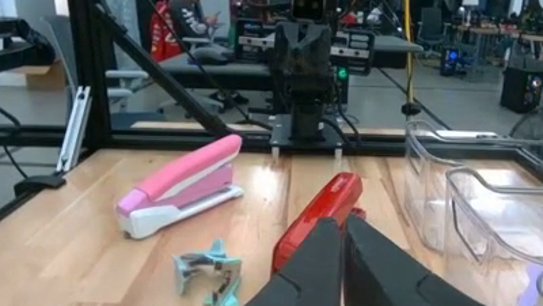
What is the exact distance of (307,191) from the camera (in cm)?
61.2

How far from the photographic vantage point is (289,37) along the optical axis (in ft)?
1.82

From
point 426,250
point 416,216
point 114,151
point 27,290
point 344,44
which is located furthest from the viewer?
point 114,151

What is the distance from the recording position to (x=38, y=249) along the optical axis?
1.549ft

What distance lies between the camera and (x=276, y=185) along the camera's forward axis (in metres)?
0.63

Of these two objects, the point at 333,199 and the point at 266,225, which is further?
the point at 266,225

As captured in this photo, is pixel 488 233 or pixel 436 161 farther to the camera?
pixel 436 161

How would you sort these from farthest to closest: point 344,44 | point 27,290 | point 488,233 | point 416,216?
point 344,44, point 416,216, point 27,290, point 488,233

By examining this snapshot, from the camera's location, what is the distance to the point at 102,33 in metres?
0.74

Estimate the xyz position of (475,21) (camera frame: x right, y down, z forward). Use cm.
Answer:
(239.4, -154.0, 501.1)

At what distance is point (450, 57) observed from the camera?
5.31 metres

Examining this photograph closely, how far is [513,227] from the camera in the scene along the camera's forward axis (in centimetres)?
51.0

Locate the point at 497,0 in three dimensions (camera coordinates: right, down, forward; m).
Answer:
(2.614, -1.756, 4.927)

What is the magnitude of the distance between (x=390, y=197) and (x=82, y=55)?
0.54 metres

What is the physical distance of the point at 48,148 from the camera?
31.97 inches

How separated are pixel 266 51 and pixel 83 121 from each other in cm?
33.5

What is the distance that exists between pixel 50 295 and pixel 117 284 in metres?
0.06

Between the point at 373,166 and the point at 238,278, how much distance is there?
1.206 ft

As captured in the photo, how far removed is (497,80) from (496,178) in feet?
18.06

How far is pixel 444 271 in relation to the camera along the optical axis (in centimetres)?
42.6

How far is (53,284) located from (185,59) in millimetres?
1071

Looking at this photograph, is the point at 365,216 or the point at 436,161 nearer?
the point at 436,161

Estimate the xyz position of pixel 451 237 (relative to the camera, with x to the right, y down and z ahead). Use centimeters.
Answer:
(16.6, 7.7, 39.3)
